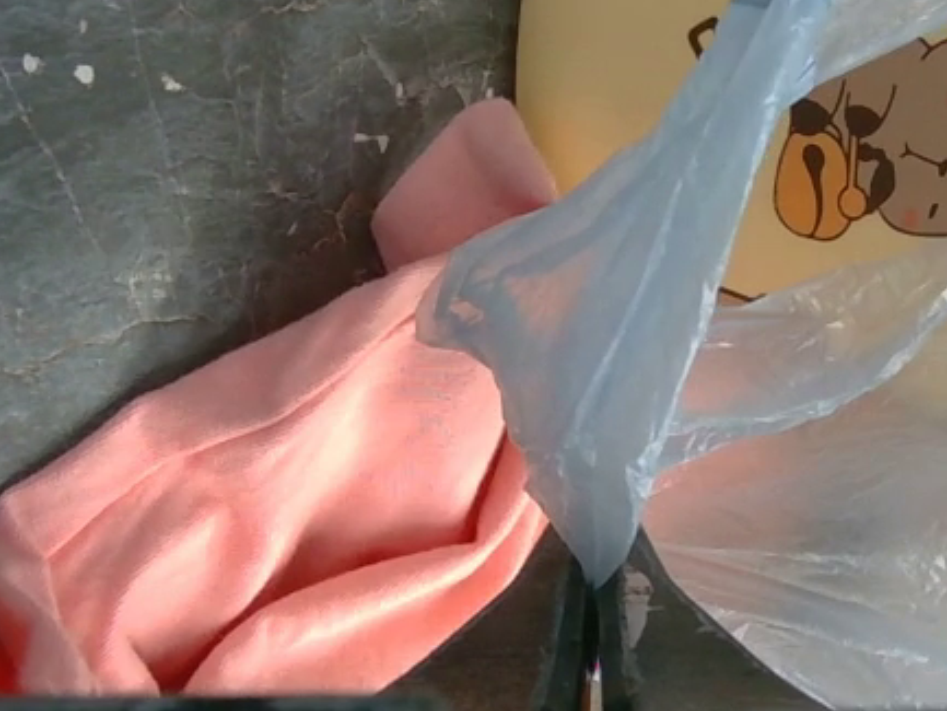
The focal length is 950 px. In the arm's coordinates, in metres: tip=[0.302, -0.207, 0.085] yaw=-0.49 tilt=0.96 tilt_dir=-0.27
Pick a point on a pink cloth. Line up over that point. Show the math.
Pink cloth: at (265, 541)
Where the gripper would land: (352, 393)
Error right in the image ~ -0.022 m
Error up in the image ~ -0.024 m
Image right, in the arm's axes = (cos(yaw), sin(yaw)) = (cos(-0.49), sin(-0.49)) = (0.882, -0.471)
Image up, in the arm's axes = (-sin(yaw), cos(yaw)) = (0.471, 0.882)
Move = error right * image right + error up * image up = -0.022 * (0.882, -0.471) + (-0.024) * (0.471, 0.882) = (-0.031, -0.011) m
Goal = tip + move = (0.302, -0.207) + (-0.031, -0.011) = (0.271, -0.218) m
Distance to move = sqrt((-0.031)**2 + (-0.011)**2) = 0.033 m
Lined up before the move (within 0.02 m)? 0.033 >= 0.02, so no
